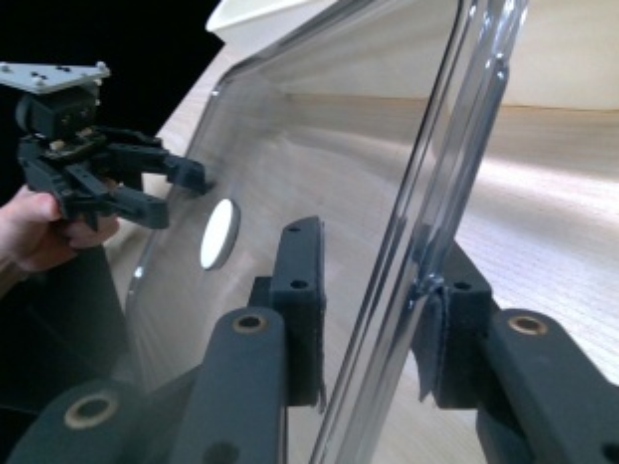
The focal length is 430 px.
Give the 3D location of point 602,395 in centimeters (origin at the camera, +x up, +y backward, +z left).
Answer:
(-2.1, -5.4, -3.7)

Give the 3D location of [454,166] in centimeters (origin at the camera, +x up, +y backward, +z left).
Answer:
(1.3, -8.3, -2.8)

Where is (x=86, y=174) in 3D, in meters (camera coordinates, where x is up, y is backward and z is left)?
(0.042, -0.318, 0.162)

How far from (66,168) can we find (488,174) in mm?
294

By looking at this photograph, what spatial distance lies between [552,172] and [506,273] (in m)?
0.04

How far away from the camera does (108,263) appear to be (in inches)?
17.61

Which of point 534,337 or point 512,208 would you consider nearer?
point 534,337

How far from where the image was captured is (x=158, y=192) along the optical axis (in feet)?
1.47

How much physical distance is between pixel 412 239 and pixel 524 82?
0.11 meters

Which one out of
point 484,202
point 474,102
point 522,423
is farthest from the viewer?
point 484,202

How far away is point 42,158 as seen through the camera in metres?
0.32

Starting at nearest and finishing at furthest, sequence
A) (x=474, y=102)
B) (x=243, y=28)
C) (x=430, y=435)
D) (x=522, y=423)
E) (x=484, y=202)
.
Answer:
(x=522, y=423) < (x=474, y=102) < (x=430, y=435) < (x=484, y=202) < (x=243, y=28)

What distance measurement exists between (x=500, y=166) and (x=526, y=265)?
0.05m

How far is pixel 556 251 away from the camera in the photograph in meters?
0.14

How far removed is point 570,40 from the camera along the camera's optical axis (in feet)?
0.42

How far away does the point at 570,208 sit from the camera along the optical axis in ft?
0.47

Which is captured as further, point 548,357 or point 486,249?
point 486,249

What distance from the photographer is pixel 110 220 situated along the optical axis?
1.173 feet

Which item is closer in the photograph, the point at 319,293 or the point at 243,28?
the point at 319,293

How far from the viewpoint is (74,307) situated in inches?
17.38

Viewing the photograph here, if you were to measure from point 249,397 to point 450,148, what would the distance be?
0.194ft

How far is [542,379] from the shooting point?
0.06m
